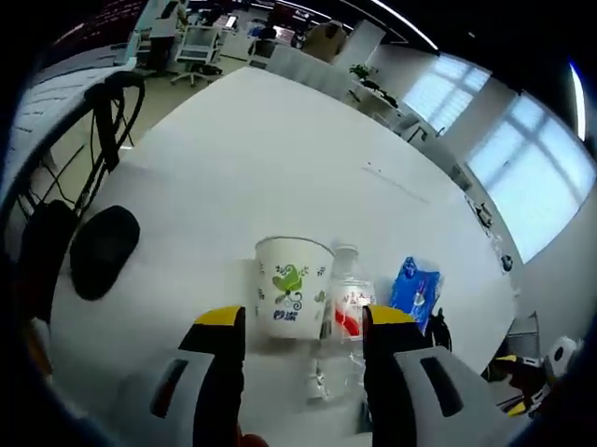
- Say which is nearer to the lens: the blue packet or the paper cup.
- The paper cup is the nearer one.
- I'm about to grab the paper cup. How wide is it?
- Probably around 5.5 centimetres.
